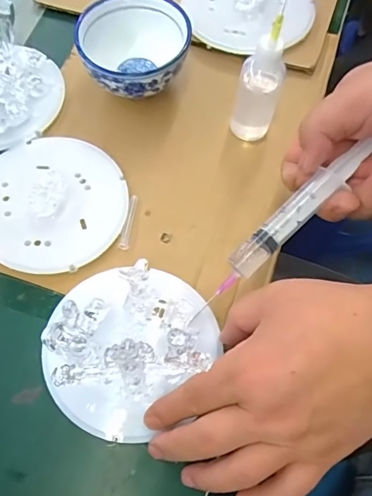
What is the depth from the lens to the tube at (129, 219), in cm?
37.0
